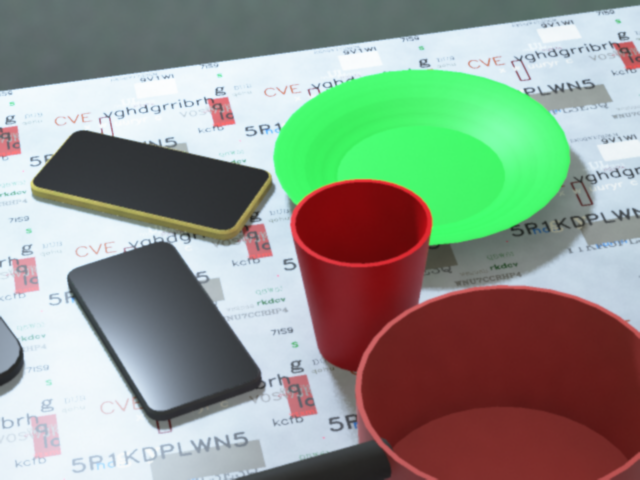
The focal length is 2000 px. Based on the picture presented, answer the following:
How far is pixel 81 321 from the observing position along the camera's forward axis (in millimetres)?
1286

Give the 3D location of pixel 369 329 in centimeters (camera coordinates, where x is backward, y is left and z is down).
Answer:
(-121.0, -3.0, 5.4)

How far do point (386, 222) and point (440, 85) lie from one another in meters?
0.232

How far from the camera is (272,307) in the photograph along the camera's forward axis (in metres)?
1.290

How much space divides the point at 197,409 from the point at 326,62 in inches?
15.19

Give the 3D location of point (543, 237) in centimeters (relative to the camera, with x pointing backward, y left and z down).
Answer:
(-133.7, -14.9, -0.2)

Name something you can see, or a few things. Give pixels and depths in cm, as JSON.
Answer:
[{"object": "plate", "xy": [430, 147], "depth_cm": 141.4}]

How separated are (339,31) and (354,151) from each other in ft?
1.273

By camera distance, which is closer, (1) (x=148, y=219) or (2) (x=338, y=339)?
(2) (x=338, y=339)

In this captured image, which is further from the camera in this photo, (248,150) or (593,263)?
(248,150)

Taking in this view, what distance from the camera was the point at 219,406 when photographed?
1.220 metres

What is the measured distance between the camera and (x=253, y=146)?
1429 mm

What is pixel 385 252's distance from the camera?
4.121 feet

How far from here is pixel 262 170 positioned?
4.567 ft

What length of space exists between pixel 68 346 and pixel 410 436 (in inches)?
9.15

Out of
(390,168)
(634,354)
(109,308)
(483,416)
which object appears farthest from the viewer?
(390,168)

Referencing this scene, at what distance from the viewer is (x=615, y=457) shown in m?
1.169

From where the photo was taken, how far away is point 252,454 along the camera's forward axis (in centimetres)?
118.6
